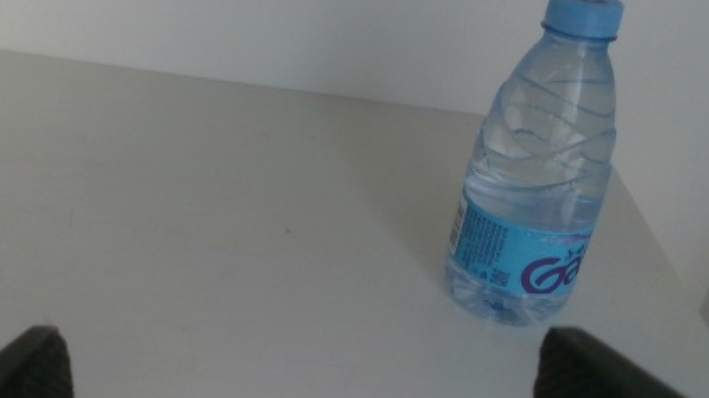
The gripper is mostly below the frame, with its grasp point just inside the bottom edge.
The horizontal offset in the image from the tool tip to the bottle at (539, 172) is 0.117 metres right.
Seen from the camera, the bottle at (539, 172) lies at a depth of 0.346 metres.
